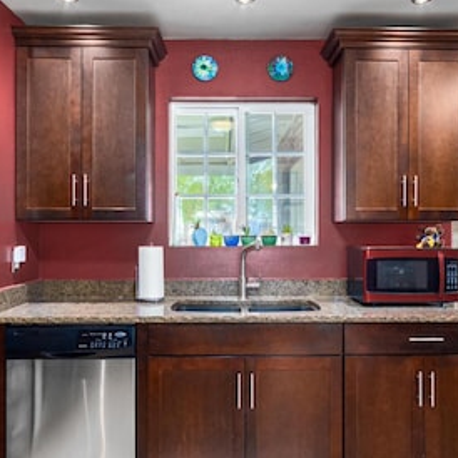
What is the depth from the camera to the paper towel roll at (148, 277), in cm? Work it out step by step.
Opposite edges: (150, 245), (150, 302)
Actual size across the line of sight ≈ 32.7 cm
Size in the image = 302 - 245 = 57 px
Focal length ≈ 550 px
Depth = focal length · actual size / size in the image = 550 · 32.7 / 57 = 315.5 cm
